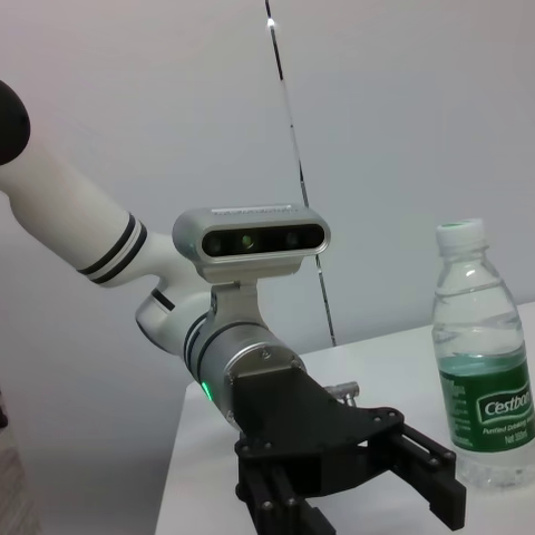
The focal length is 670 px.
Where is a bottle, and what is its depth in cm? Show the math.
Position in the image: (483, 368)
Endpoints: (458, 221), (503, 489)
Apparent size = sqrt((503 - 458)^2 + (489 - 221)^2) = 272 px
True size ≈ 17.8 cm
Distance = focal length * true size / apparent size = 670 * 17.8 / 272 = 43.8 cm
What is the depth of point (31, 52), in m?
0.776
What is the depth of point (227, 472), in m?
0.556
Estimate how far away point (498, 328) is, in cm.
43.6
